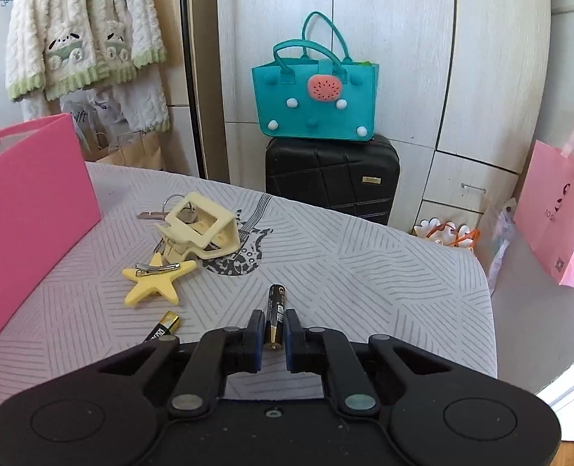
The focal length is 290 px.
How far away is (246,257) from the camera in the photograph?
0.704 ft

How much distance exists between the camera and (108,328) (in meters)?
0.157

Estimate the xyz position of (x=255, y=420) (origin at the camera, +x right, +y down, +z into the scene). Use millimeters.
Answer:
(-6, 38, 50)

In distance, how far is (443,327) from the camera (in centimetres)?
16.7

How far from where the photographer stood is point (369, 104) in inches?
25.94

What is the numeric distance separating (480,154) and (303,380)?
0.978m

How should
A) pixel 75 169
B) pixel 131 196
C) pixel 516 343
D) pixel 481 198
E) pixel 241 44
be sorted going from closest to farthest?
pixel 75 169, pixel 131 196, pixel 516 343, pixel 241 44, pixel 481 198

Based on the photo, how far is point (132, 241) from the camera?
8.78 inches

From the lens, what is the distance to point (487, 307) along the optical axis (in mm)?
179

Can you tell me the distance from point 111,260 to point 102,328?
0.218 ft

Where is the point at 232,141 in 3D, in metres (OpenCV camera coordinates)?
(-0.192, -0.328, 1.001)

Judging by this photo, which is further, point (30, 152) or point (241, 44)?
point (241, 44)

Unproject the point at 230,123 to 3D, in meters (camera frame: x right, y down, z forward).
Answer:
(-0.194, -0.385, 0.959)

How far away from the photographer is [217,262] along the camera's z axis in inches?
8.20

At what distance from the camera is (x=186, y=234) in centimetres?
19.7

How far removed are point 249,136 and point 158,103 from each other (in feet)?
1.422

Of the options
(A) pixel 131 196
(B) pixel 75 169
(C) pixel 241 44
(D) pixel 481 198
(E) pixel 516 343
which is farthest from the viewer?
(D) pixel 481 198

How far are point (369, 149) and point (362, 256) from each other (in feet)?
1.933

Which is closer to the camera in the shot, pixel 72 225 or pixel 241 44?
pixel 72 225

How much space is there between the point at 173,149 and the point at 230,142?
1.201 ft

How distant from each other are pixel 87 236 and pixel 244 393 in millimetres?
204

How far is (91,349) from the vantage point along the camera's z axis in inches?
5.62
